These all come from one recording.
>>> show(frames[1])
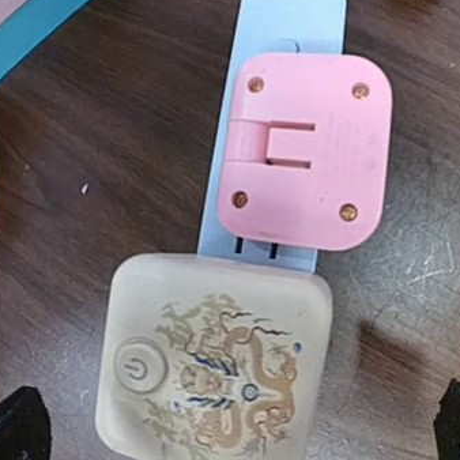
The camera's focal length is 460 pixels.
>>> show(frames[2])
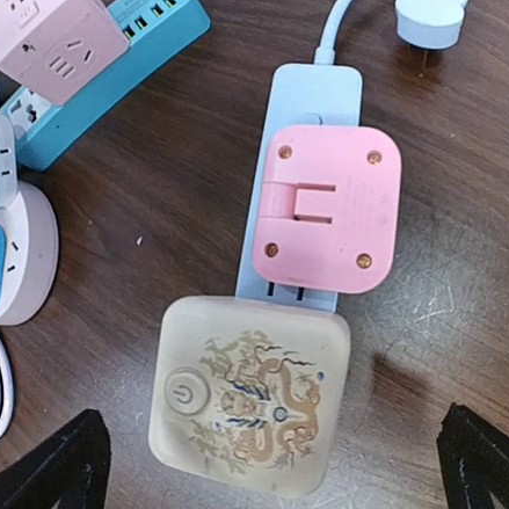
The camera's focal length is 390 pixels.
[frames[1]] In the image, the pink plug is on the right.
